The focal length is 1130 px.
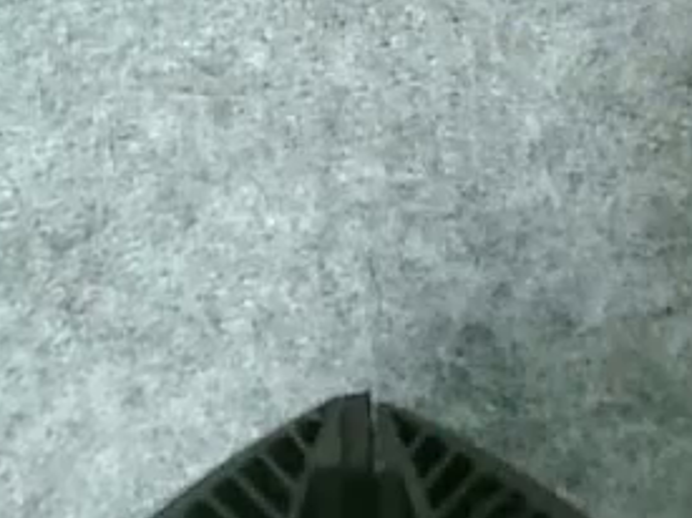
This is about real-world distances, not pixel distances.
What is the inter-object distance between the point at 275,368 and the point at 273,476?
1.67 inches

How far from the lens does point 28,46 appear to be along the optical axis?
176 millimetres

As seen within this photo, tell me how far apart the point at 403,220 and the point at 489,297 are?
16 millimetres

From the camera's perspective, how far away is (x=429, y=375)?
0.500ft

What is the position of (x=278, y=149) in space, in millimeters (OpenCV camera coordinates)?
(-10, -16, 164)

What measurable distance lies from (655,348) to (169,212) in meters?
0.071

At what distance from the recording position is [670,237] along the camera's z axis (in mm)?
149

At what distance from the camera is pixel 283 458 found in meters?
0.121

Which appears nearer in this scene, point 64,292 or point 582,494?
point 582,494

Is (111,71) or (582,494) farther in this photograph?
(111,71)

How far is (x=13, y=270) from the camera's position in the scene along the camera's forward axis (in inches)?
6.65

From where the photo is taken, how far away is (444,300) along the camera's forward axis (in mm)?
154

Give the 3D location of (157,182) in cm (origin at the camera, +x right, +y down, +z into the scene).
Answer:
(-2.7, -1.1, 16.7)

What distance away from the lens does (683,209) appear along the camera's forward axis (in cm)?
14.9

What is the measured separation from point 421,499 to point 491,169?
0.202 ft

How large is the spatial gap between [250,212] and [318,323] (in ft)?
0.062

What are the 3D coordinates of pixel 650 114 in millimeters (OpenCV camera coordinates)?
(42, -20, 152)

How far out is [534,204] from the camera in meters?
0.154

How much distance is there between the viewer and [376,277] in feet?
0.514

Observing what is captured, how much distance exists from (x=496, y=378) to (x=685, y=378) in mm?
25
